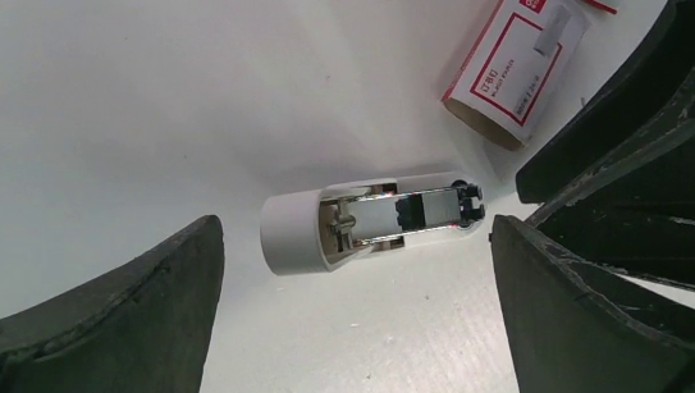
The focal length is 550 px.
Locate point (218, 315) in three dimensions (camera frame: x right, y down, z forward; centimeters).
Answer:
(-4.6, 4.2, 19.9)

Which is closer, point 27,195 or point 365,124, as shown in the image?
point 27,195

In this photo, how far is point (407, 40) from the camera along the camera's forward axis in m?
0.224

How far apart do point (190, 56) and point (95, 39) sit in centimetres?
3.2

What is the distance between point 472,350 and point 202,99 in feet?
0.471

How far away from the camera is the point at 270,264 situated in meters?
0.145

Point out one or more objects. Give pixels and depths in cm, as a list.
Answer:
- small white stapler (375, 225): 20.0 cm

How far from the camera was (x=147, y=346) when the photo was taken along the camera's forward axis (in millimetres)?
99

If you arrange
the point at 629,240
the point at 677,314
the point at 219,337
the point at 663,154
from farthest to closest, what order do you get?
1. the point at 219,337
2. the point at 629,240
3. the point at 663,154
4. the point at 677,314

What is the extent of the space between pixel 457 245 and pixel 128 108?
135mm

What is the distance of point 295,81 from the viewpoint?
0.692 feet

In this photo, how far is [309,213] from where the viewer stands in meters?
0.141

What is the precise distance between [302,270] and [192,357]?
0.115 ft

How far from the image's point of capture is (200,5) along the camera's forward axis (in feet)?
0.666

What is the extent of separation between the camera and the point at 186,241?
12.3 cm

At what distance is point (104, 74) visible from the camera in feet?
0.633

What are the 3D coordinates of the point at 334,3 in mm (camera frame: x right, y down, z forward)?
(-5, -77, 217)

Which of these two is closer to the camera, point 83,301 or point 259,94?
point 83,301
